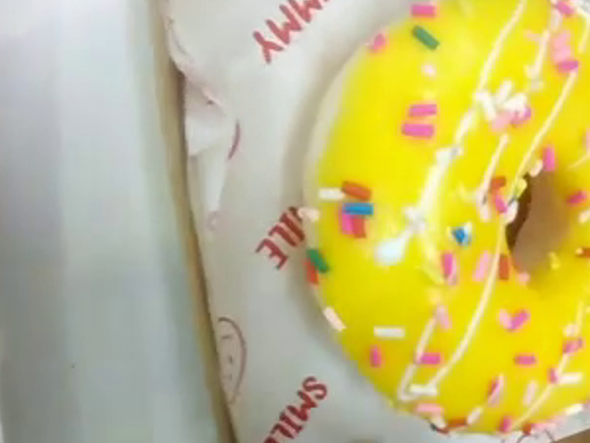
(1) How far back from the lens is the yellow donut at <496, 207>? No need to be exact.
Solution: 0.13 m.
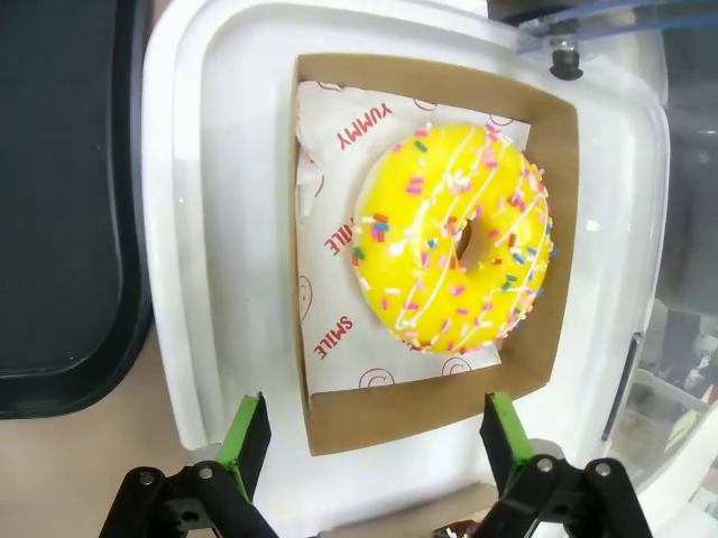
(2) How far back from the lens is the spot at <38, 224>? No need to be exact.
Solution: 0.12 m.
